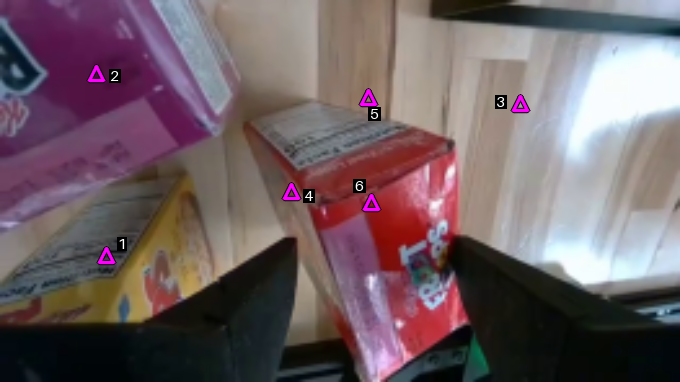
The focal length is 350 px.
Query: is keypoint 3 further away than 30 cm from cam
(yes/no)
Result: no
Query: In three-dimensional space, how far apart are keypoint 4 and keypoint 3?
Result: 18.5 cm
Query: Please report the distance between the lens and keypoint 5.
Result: 20.0 cm
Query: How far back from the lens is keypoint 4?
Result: 10.6 cm
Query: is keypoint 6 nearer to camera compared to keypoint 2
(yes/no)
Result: no
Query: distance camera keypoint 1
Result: 11.5 cm
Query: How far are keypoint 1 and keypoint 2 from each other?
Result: 7.6 cm
